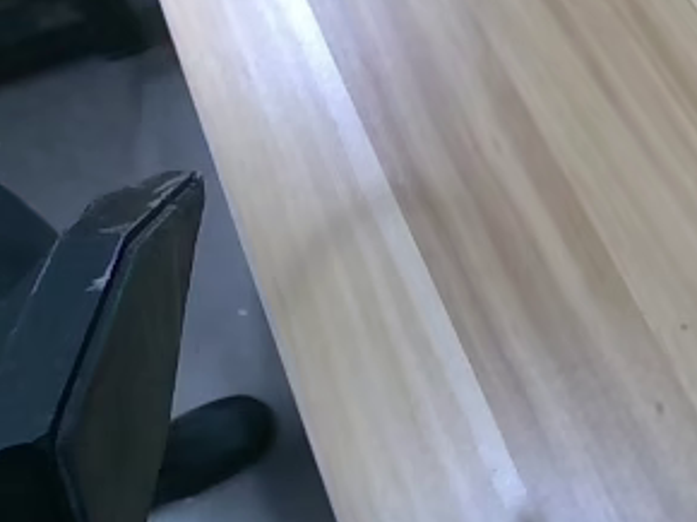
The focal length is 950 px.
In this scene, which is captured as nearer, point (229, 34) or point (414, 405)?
point (414, 405)

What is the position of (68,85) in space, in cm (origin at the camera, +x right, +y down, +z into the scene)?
(-33.8, -21.3, 115.0)

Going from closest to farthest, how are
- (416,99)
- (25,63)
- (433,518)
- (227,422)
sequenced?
(433,518), (416,99), (227,422), (25,63)

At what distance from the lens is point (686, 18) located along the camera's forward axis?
356 millimetres

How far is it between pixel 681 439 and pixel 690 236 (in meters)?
0.069

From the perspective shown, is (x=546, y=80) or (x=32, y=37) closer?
(x=546, y=80)

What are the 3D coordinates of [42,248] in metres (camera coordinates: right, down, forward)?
(-0.172, -0.008, 0.548)

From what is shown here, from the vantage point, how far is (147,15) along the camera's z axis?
117.4 cm

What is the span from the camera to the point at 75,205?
108.0cm

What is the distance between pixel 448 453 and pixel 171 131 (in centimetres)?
87.6

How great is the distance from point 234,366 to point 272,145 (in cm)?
66.2

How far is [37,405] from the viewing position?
8.3cm

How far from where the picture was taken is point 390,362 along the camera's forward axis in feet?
0.999

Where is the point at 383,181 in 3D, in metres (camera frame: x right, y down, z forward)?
(0.012, -0.028, 0.333)

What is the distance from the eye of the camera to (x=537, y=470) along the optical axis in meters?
0.288

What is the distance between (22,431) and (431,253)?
24.5cm

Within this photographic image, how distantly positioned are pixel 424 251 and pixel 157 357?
8.56 inches

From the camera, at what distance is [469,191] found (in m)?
0.329

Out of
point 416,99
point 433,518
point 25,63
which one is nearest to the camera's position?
point 433,518

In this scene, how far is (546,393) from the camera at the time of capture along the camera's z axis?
297 mm

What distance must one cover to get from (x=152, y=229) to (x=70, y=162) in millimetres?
1046

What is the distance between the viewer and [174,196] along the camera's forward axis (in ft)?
0.383

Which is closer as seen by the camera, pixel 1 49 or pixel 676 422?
pixel 676 422
